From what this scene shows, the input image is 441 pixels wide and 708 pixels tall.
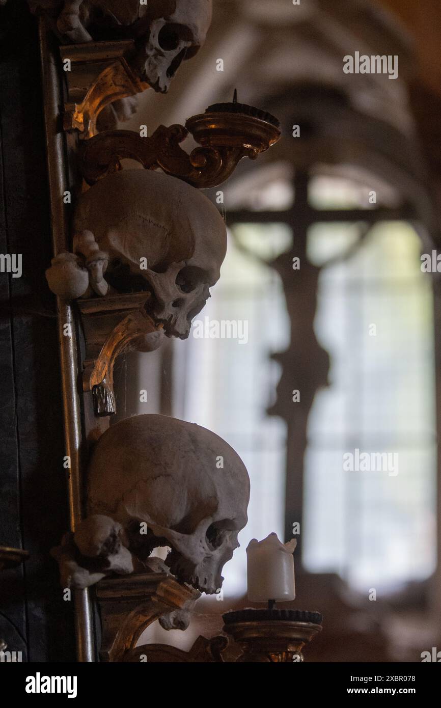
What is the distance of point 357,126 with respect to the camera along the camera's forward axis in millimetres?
4160

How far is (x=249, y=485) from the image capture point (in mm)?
1203

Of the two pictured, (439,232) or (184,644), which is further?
(439,232)

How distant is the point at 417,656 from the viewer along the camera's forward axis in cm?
358

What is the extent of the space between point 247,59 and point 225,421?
125 cm

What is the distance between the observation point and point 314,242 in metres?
4.29

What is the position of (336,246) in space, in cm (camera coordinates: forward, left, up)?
(431, -45, 41)

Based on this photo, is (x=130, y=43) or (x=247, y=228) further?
(x=247, y=228)

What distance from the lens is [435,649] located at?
3625 mm

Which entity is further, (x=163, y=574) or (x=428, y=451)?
(x=428, y=451)

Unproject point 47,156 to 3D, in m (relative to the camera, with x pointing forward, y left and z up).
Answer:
(1.22, 0.19, 0.22)

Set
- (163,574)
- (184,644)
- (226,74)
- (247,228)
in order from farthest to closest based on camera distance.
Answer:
(247,228), (226,74), (184,644), (163,574)

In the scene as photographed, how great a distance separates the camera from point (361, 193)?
4.36 meters

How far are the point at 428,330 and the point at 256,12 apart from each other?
1.35 meters

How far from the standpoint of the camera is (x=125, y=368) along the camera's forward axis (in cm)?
148

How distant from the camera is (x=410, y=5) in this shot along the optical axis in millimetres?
3744

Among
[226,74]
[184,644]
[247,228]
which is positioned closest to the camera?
[184,644]

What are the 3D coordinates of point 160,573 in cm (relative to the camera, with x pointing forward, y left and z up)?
(112, 6, -22)

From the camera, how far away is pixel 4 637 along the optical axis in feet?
3.72

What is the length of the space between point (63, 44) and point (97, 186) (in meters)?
0.17

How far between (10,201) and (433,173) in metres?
3.01

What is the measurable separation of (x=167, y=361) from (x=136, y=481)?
2105mm

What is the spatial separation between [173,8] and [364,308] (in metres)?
3.14
